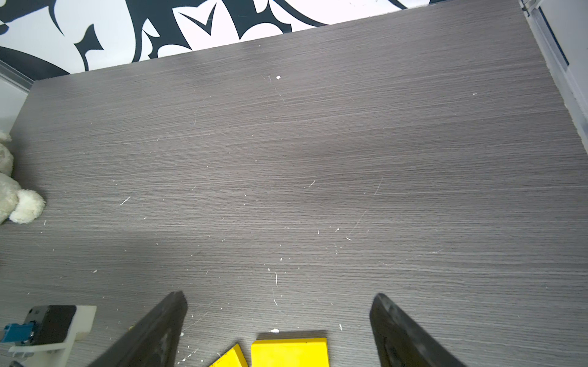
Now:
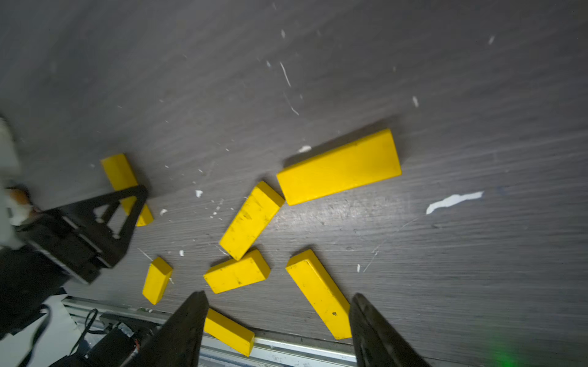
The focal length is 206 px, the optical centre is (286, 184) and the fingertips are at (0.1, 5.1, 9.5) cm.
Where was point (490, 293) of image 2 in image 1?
out of view
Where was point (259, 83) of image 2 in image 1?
[260, 276]
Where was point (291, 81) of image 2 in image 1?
[278, 284]
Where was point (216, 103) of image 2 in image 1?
[228, 275]
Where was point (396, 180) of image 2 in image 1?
out of view
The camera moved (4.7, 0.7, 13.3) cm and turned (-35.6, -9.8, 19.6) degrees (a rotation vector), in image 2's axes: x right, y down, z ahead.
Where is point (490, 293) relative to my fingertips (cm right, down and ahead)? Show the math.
In image 1: out of view, so can't triangulate
Depth ≈ 15.4 cm
Right of the camera ≈ 15.3 cm
Down from the camera ≈ 7.6 cm
Offset = (right, down, depth) - fingertips = (15.3, 7.6, 15.4) - (0.1, 5.1, 9.5) = (15.2, 2.5, 5.9) cm
Between the fingers? no
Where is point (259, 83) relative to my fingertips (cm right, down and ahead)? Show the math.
In image 1: (260, 276)
Lens distortion: small, but non-square pixels can throw off triangulation
Depth ≈ 16.8 cm
Right of the camera ≈ -2.2 cm
Down from the camera ≈ -7.7 cm
Offset = (right, down, depth) - fingertips = (-2.2, -7.7, 16.8) - (0.1, 5.1, 9.5) = (-2.3, -12.8, 7.3) cm
Between the fingers? no
